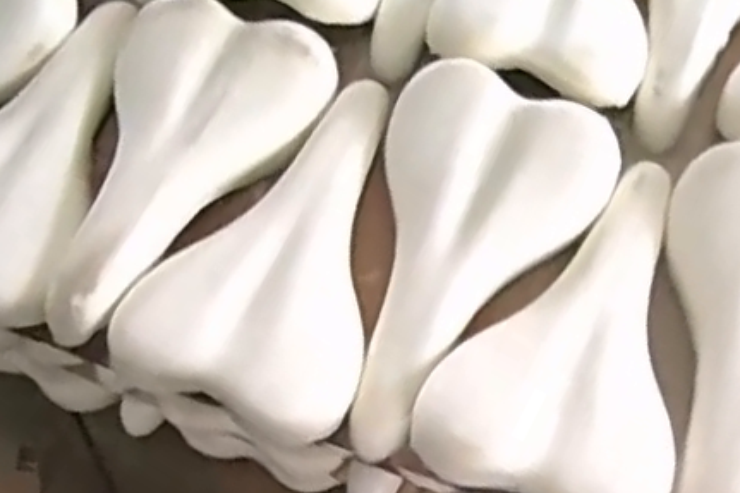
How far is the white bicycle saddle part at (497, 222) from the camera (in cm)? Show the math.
Edge pixels: (610, 124), (348, 435)
Actual size ≈ 26.6 cm
Size in pixels = √((610 - 348)² + (435 - 124)²) = 407 px
Focal length ≈ 1000 px
Depth = focal length × actual size / size in pixels = 1000 × 26.6 / 407 = 65.4 cm
